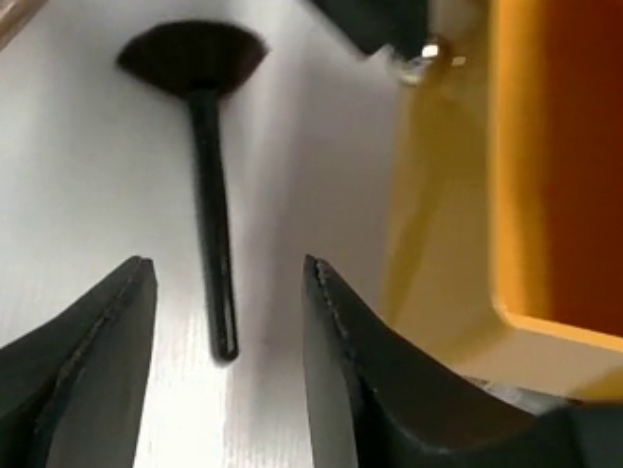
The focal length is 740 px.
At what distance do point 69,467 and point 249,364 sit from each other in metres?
0.28

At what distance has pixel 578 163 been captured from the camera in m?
0.33

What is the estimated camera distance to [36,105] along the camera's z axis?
370mm

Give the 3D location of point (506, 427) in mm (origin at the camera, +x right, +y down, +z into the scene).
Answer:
(18, 18, 71)

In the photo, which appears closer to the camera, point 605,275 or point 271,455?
point 605,275

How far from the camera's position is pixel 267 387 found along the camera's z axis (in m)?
0.36

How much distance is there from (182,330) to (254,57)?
0.16 metres

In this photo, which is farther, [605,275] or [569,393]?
[605,275]

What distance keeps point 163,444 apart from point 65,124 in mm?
167

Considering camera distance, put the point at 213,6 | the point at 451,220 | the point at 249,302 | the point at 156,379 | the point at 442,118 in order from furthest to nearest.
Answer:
the point at 213,6
the point at 249,302
the point at 156,379
the point at 442,118
the point at 451,220

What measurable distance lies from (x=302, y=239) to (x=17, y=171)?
14.7 cm

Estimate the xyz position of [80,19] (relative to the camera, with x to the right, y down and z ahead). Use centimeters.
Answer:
(-12.8, -11.8, 39.6)

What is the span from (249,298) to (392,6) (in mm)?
181

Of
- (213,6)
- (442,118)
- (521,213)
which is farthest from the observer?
(213,6)

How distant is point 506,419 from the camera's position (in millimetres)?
75

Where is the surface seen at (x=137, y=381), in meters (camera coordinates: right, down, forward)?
(-0.030, 0.025, 0.128)

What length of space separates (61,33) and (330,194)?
0.559 ft

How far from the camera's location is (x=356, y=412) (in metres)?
0.08

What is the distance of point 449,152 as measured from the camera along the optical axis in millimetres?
254

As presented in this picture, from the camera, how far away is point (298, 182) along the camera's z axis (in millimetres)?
401

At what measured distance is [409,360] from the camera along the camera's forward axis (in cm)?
9.7

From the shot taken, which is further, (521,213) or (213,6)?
(213,6)

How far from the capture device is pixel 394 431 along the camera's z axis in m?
0.07
